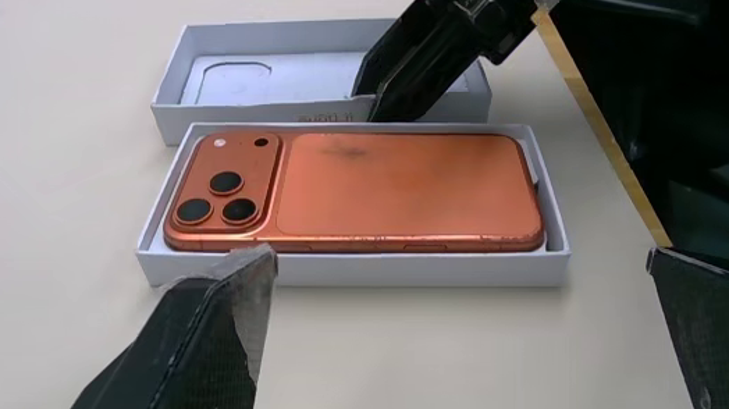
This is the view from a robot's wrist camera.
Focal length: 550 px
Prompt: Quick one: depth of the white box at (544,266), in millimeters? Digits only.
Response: 220

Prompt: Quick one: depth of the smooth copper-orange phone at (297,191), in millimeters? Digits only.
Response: 239

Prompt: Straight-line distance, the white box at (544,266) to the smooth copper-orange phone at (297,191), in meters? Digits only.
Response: 0.109

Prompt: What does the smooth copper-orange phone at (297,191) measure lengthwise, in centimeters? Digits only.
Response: 15.7

